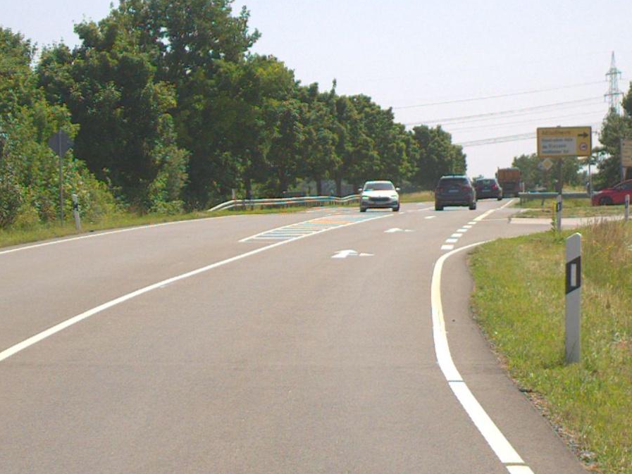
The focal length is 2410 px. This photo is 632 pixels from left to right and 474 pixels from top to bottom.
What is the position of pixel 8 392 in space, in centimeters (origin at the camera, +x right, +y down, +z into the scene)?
(-214, 108, 1681)

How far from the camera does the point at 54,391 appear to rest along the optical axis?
16.9 metres

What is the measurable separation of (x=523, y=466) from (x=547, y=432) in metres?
1.75

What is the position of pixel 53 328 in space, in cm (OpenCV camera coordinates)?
(-260, 91, 2393)

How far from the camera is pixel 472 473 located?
12640 mm

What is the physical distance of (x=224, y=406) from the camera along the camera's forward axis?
16.0 meters

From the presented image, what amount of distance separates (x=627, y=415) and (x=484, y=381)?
260 centimetres

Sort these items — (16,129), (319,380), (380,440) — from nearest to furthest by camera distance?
(380,440), (319,380), (16,129)

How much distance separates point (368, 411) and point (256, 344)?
6.10 metres

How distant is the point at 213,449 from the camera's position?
44.2 ft

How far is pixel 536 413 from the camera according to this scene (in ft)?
51.4

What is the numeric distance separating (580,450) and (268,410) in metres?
2.86

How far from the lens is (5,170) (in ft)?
229

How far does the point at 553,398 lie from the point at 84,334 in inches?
285

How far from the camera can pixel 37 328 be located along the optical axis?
78.4 feet

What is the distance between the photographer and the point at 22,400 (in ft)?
53.2

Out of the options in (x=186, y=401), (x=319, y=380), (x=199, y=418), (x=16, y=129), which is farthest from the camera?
(x=16, y=129)

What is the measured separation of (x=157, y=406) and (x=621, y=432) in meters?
3.21

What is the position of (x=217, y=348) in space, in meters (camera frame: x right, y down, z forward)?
(-0.87, 0.98, 21.20)

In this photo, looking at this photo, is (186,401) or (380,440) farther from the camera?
(186,401)

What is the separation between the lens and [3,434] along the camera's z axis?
1404 centimetres

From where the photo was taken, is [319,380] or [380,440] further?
[319,380]

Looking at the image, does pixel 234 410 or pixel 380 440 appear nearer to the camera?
pixel 380 440
